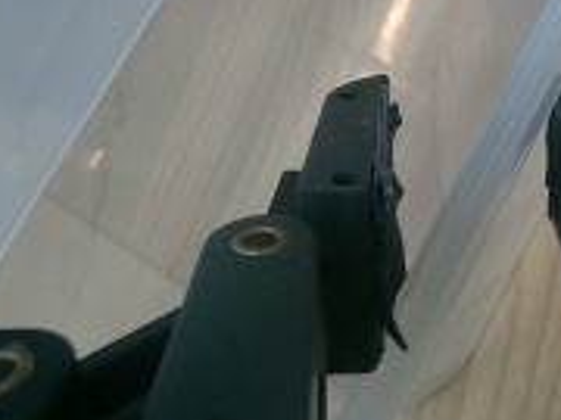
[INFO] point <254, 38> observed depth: 22.2 centimeters
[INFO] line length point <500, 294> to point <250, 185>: 8.3 centimeters
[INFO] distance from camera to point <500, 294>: 17.6 centimeters
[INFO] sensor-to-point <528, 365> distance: 17.1 centimeters
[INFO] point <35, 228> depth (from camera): 24.5 centimeters
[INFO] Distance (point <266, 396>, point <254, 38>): 17.8 centimeters
